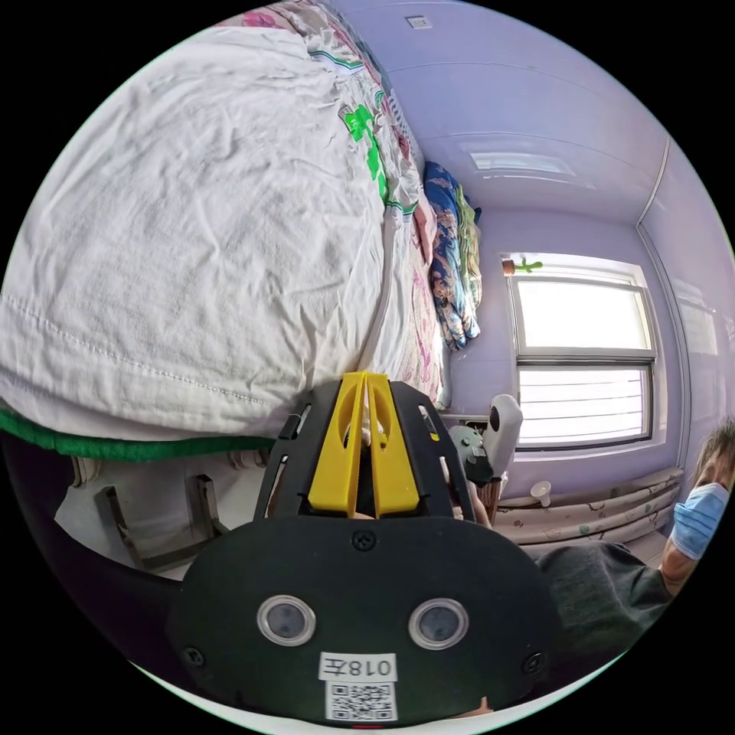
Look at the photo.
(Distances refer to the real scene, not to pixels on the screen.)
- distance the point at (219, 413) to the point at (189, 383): 25 mm.
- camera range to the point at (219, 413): 97 mm.
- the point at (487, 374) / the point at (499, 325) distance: 394 mm.
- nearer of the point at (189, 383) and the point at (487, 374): The point at (189, 383).
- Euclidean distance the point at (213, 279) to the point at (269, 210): 54 mm.
